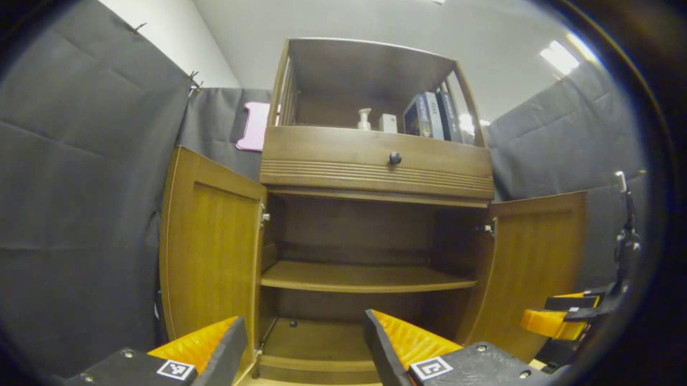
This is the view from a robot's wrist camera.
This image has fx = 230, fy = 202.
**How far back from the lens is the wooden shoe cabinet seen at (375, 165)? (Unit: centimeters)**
50.9

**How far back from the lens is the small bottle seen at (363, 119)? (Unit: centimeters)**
77.4

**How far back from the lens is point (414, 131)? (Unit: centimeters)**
75.3

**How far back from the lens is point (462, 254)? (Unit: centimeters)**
61.2

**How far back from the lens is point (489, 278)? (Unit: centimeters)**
45.0

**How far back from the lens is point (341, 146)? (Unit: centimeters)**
51.0

